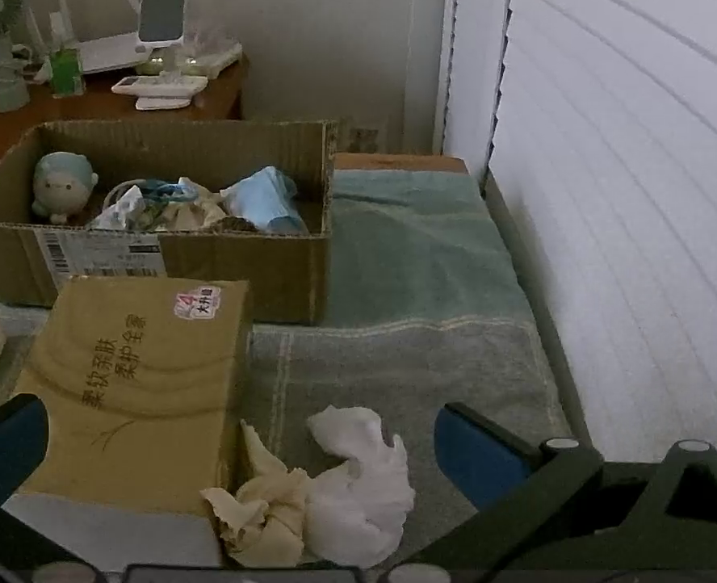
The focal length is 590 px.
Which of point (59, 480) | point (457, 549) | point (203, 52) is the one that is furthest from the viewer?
point (203, 52)

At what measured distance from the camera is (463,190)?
480mm

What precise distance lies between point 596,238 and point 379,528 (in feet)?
0.644

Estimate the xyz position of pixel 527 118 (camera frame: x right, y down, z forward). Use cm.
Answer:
(13.2, -12.8, 43.2)

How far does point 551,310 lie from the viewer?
1.251 feet

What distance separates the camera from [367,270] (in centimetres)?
39.0

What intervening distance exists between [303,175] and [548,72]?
0.627 feet

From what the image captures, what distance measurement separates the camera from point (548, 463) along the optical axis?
0.092m

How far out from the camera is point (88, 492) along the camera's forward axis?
0.186 metres

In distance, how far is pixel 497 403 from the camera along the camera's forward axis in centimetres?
30.3

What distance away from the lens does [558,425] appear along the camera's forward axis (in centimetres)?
30.1

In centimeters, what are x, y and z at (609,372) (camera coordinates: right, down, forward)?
(13.2, 4.2, 29.3)

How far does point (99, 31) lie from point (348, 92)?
45.3 centimetres

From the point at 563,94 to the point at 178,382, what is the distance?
0.957ft

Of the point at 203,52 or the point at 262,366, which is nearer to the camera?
the point at 262,366

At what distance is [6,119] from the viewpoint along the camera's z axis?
0.716 meters

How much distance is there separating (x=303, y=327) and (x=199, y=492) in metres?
0.165

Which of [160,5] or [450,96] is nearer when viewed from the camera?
[160,5]

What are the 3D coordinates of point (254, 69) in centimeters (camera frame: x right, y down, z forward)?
(-17.0, -38.4, 97.6)

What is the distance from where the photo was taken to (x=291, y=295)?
13.10 inches

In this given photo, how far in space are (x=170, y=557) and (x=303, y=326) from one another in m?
0.171

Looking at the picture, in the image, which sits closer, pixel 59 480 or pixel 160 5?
pixel 59 480

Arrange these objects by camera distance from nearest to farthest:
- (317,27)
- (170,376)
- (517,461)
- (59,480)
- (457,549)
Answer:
(457,549)
(517,461)
(59,480)
(170,376)
(317,27)
